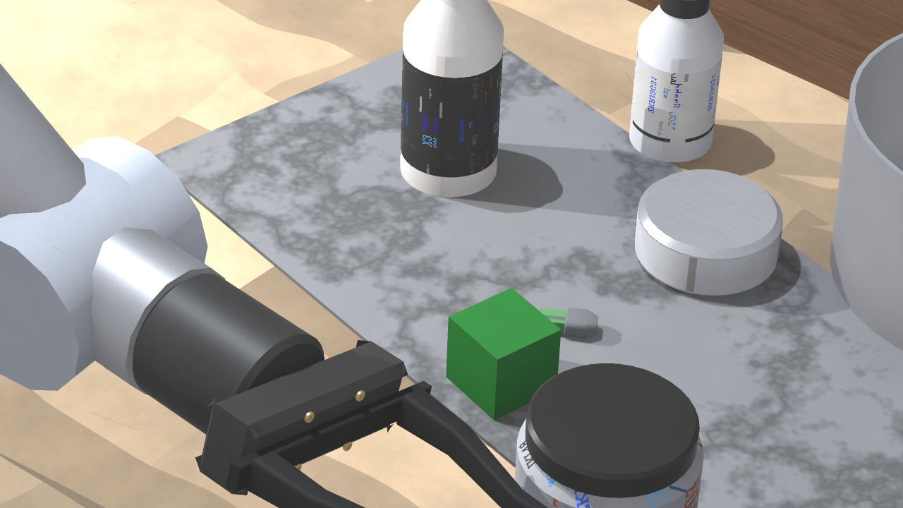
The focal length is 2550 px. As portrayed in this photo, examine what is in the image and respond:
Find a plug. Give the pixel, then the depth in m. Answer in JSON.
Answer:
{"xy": [573, 322], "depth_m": 1.446}

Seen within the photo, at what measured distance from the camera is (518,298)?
1409 mm

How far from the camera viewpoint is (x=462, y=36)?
1.487m

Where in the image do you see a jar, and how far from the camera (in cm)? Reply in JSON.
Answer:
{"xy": [610, 441], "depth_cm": 117.9}

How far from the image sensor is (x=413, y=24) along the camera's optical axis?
4.921 feet

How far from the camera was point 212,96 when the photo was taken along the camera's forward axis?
5.356ft

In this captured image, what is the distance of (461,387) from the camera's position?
1412mm

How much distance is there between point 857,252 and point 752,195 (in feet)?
0.266

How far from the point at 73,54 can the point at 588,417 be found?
60.2 cm

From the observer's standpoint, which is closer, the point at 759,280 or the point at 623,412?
the point at 623,412

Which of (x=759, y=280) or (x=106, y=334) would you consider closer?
(x=106, y=334)

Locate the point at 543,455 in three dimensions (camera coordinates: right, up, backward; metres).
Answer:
(0.042, -0.093, -1.175)

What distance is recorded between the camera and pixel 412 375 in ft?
4.668

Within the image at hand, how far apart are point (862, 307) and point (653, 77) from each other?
0.199 metres

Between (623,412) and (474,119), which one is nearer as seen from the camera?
(623,412)

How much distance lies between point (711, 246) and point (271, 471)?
0.464m

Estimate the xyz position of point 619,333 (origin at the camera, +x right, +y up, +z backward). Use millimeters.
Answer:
(96, -45, -1457)

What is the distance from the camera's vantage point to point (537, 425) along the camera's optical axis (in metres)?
1.186

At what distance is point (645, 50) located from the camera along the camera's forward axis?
5.086 ft
